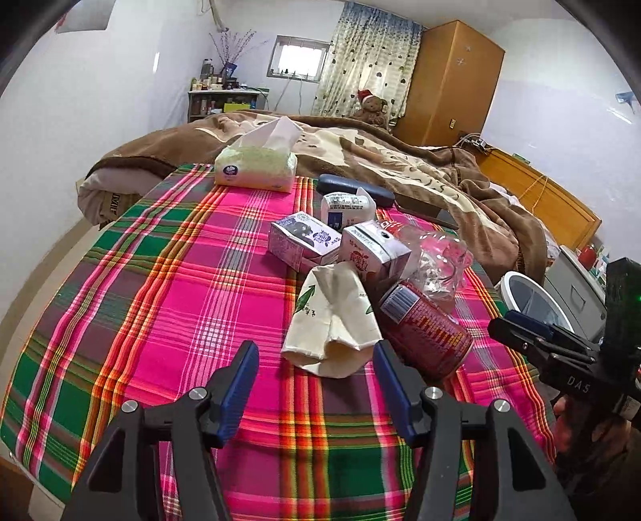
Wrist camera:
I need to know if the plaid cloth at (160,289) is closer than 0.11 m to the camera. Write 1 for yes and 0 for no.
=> 0
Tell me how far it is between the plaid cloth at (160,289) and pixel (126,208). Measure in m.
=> 0.51 m
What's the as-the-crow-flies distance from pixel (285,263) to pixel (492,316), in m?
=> 0.28 m
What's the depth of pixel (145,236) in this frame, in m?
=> 0.24 m
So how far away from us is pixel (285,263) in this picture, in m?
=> 0.26 m
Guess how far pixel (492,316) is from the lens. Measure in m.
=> 0.27 m
